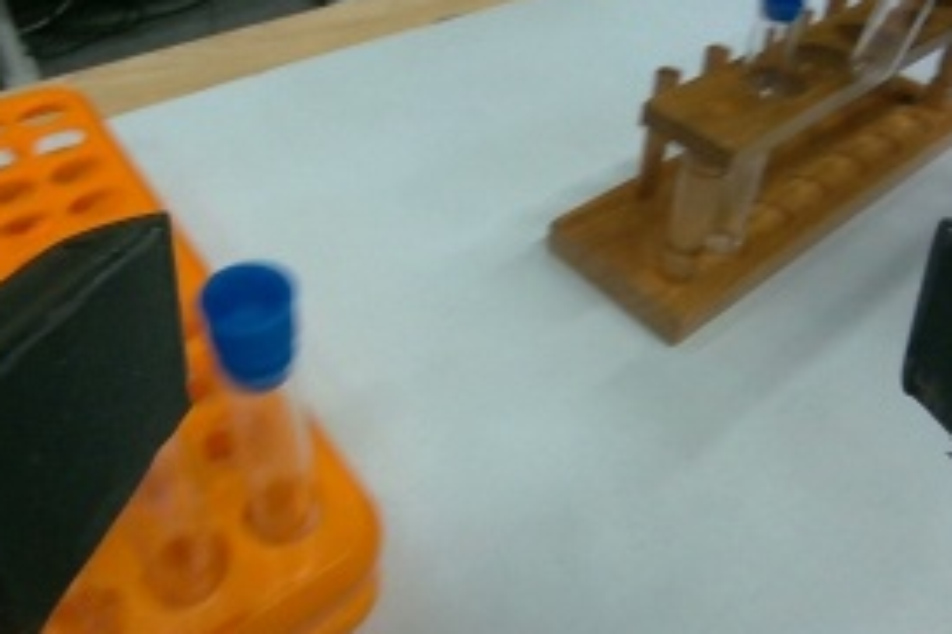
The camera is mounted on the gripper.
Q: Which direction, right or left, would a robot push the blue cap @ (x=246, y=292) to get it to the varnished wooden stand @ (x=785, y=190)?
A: right
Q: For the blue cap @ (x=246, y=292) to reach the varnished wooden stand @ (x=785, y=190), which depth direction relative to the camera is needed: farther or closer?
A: farther
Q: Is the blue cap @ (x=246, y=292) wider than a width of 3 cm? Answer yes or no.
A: no
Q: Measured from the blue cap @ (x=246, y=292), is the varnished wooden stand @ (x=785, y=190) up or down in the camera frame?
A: up
